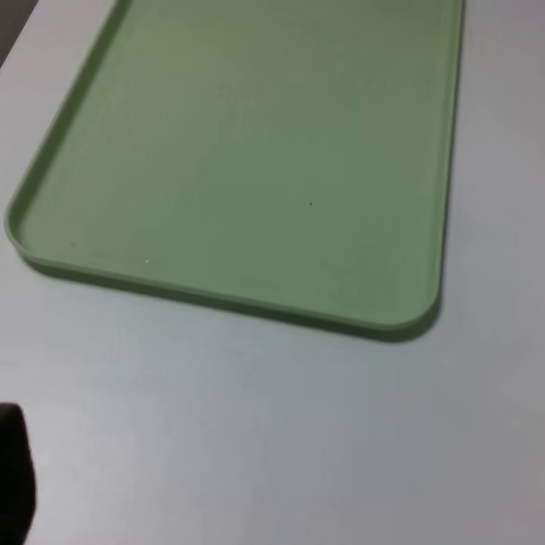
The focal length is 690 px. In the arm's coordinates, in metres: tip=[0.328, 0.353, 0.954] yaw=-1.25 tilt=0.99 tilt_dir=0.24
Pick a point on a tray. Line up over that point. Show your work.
Tray: at (243, 153)
Going straight down, the gripper lands: below the picture
Gap right in the picture ≈ -0.008 m
Gap up in the picture ≈ 0.271 m
Picture right, in the arm's axes = (cos(yaw), sin(yaw)) = (cos(-1.25), sin(-1.25)) = (0.315, -0.949)
Picture up, in the arm's axes = (-sin(yaw), cos(yaw)) = (0.949, 0.315)
Move = gap right * picture right + gap up * picture up = -0.008 * (0.315, -0.949) + 0.271 * (0.949, 0.315) = (0.255, 0.093) m
Target = tip + move = (0.328, 0.353) + (0.255, 0.093) = (0.583, 0.446) m
Distance to move = sqrt(0.255^2 + 0.093^2) = 0.271 m
Lined up already (within 0.02 m)? 0.271 >= 0.02, so no
